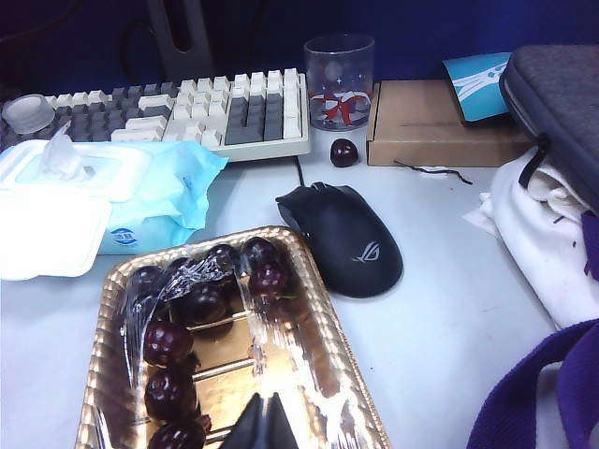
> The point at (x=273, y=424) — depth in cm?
8.3 cm.
